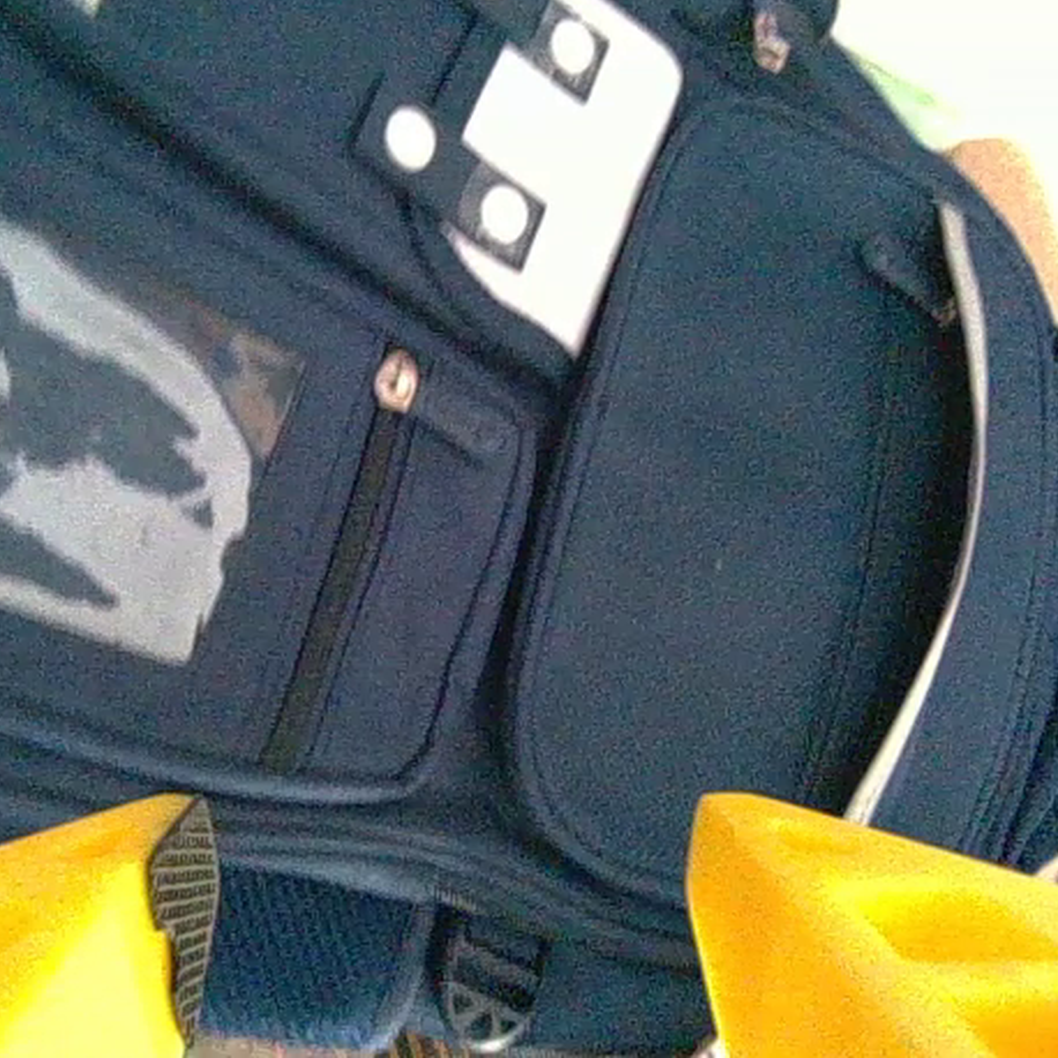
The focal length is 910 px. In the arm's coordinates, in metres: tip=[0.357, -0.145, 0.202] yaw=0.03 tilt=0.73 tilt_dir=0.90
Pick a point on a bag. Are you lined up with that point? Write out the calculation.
Bag: at (451, 416)
Going straight down, the gripper lands at: (173, 703)
Error right in the image ≈ 0.069 m
Error up in the image ≈ 0.069 m
Image right, in the arm's axes = (cos(yaw), sin(yaw)) = (cos(0.03), sin(0.03)) = (1.000, 0.030)
Image up, in the arm's axes = (-sin(yaw), cos(yaw)) = (-0.030, 1.000)
Move = error right × image right + error up × image up = 0.069 × (1.000, 0.030) + 0.069 × (-0.030, 1.000) = (0.067, 0.071) m
Goal = tip + move = (0.357, -0.145) + (0.067, 0.071) = (0.424, -0.074) m
Length of the move = √(0.067² + 0.071²) = 0.098 m
Lined up (within 0.02 m)? 0.098 ≥ 0.02, so no
